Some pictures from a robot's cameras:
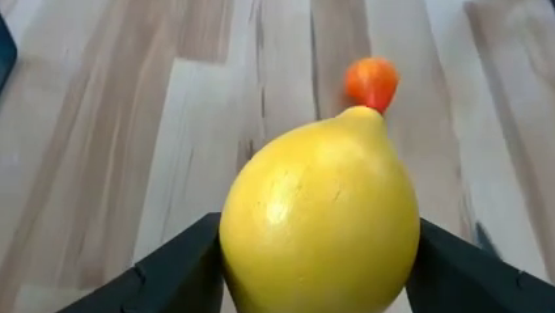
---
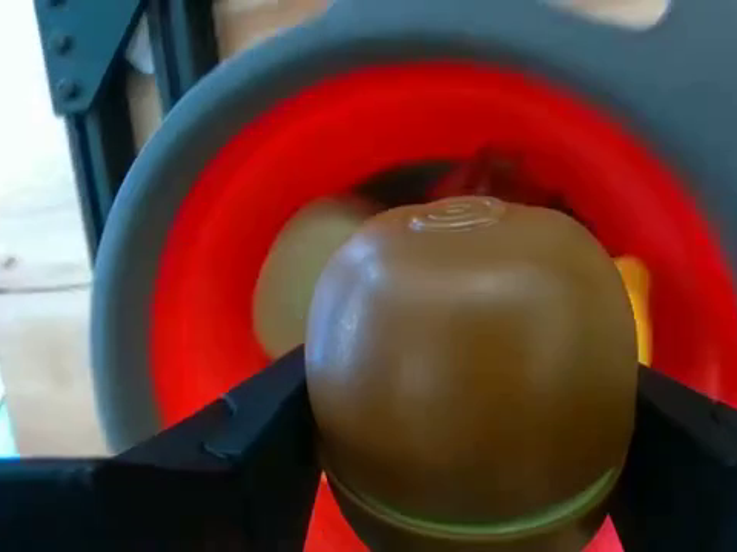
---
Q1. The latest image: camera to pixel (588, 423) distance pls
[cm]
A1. 6.8

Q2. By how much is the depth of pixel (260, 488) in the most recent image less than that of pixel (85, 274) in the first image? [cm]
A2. 12.2

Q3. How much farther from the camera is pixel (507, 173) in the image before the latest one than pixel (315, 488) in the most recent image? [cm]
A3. 17.6

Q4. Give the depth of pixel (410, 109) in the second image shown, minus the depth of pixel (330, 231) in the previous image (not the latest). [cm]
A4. 6.1

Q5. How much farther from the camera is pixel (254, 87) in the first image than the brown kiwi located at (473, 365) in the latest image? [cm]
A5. 19.8

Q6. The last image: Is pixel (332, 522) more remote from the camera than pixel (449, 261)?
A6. Yes

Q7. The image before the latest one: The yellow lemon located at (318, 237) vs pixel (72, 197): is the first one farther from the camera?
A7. No

